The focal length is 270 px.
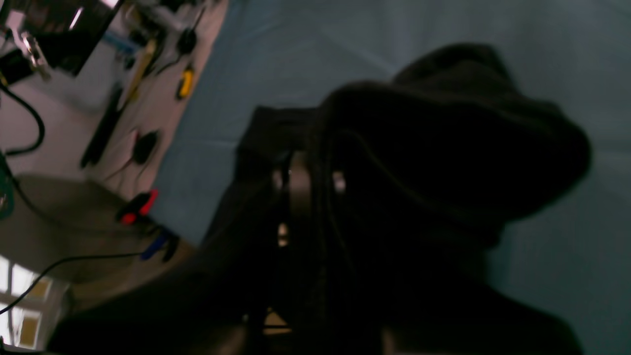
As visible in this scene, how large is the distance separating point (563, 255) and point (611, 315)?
3.3 cm

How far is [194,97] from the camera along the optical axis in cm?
58.8

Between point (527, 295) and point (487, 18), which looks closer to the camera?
point (527, 295)

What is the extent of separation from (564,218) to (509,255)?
0.119 ft

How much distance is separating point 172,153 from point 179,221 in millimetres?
180

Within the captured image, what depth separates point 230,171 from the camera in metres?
0.40

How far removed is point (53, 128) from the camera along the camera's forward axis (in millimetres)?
1280

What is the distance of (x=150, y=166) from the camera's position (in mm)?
664

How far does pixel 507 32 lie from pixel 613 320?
8.02 inches

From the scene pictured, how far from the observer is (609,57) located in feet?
0.54

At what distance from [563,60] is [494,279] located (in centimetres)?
15.5

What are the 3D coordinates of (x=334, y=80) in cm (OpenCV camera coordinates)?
(2.2, -11.7, 32.6)

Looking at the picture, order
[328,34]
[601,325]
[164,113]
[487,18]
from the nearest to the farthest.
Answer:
[601,325]
[487,18]
[328,34]
[164,113]

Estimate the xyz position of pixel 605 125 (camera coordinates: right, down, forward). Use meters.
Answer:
(0.171, -0.031, 0.157)

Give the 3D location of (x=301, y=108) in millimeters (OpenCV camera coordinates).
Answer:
(-19, -87, 342)

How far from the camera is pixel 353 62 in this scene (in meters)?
0.32

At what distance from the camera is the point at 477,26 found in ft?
0.76

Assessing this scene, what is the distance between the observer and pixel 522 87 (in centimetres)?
19.2

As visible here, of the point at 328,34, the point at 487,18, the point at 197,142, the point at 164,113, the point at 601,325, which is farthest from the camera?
the point at 164,113

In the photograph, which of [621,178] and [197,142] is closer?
[621,178]

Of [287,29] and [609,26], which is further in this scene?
[287,29]

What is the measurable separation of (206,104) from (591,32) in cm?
54.2

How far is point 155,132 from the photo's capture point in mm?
728
